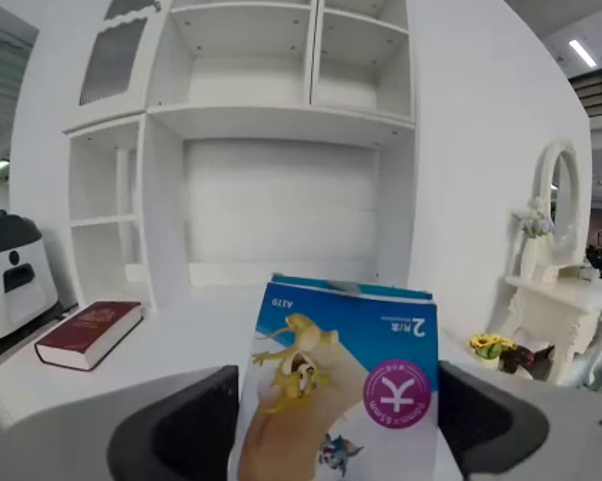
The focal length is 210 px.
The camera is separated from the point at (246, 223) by 0.790 meters.
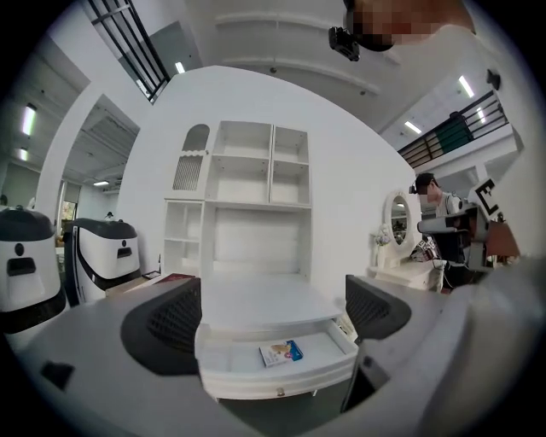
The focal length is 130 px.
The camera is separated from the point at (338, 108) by 1.269 meters.
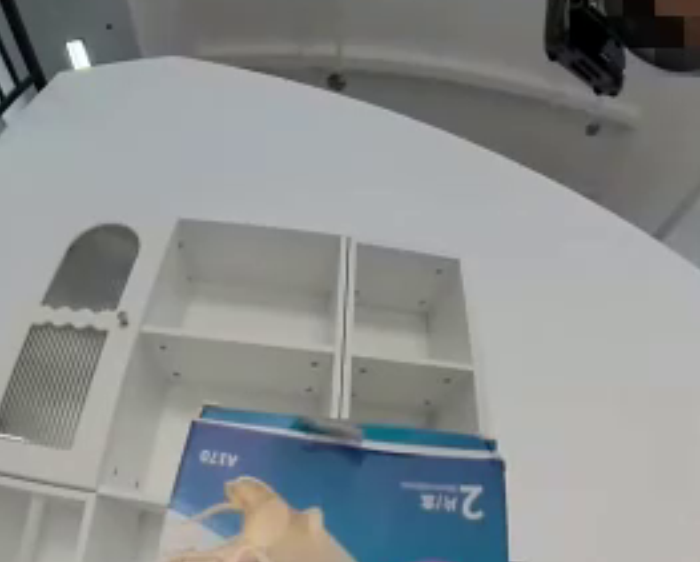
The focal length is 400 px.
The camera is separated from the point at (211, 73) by 2.114 meters.
